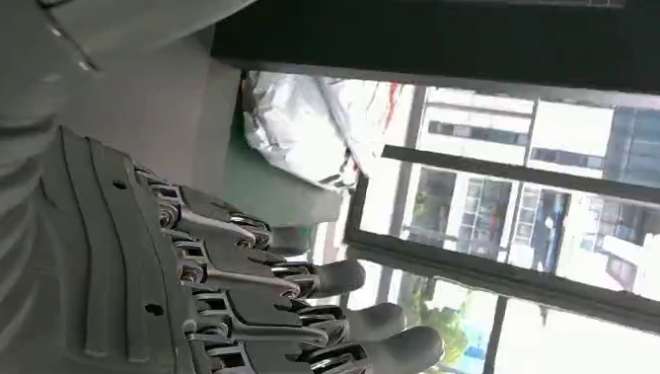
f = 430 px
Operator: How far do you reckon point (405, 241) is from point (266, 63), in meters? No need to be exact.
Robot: 2.4
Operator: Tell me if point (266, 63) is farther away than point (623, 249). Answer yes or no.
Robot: No
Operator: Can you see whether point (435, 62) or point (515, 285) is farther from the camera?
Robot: point (515, 285)
